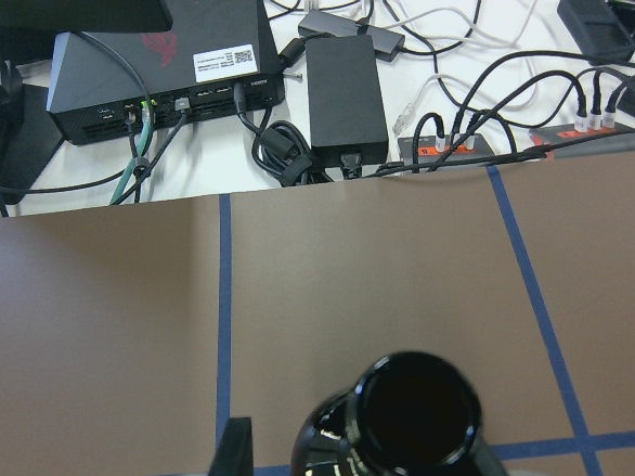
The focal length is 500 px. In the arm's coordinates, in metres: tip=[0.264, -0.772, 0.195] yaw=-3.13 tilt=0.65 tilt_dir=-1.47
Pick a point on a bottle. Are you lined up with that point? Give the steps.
Bottle: at (388, 450)
Where the gripper would land if lowered vertically: (345, 441)
Gap right in the image ~ 0.010 m
Gap up in the image ~ -0.012 m
Image right, in the arm's axes = (cos(yaw), sin(yaw)) = (cos(-3.13), sin(-3.13)) = (-1.000, -0.012)
Image up, in the arm's axes = (-sin(yaw), cos(yaw)) = (0.012, -1.000)
Move = gap right * image right + gap up * image up = 0.010 * (-1.000, -0.012) + (-0.012) * (0.012, -1.000) = (-0.010, 0.012) m
Goal = tip + move = (0.264, -0.772) + (-0.010, 0.012) = (0.254, -0.760) m
Distance to move = sqrt((-0.010)**2 + 0.012**2) = 0.016 m
Lined up (within 0.02 m)? 0.016 < 0.02, so yes
